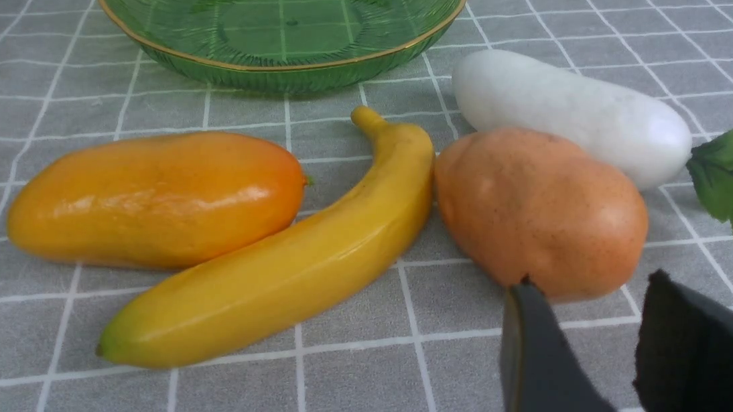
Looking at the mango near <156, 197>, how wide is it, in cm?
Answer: 5.7 centimeters.
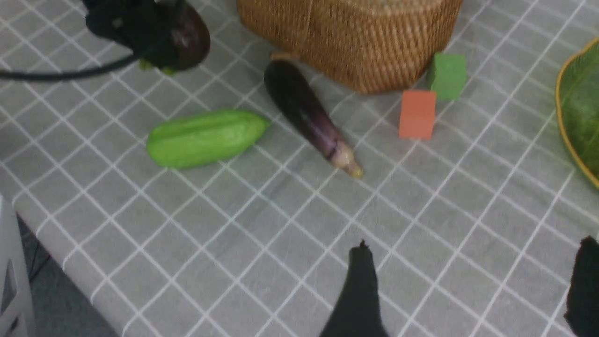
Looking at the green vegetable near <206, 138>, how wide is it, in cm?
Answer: 5.1 centimeters.
